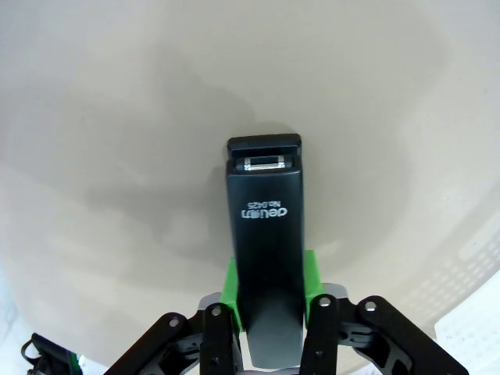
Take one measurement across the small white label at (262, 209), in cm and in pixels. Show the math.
Real size ≈ 1.6 cm
Opposite edges: (241, 210), (286, 209)
Size in pixels = √((286 − 241)² + (210 − 209)²) = 45 px
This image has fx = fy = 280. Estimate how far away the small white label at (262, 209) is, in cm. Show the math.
Distance from the camera = focal length × real size / size in pixels = 280 × 1.6 / 45 = 10.0 cm
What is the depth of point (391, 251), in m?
0.165
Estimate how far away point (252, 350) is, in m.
0.126
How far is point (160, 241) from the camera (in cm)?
16.6
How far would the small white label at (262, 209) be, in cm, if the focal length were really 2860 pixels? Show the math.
Distance from the camera = focal length × real size / size in pixels = 2860 × 1.6 / 45 = 101.7 cm
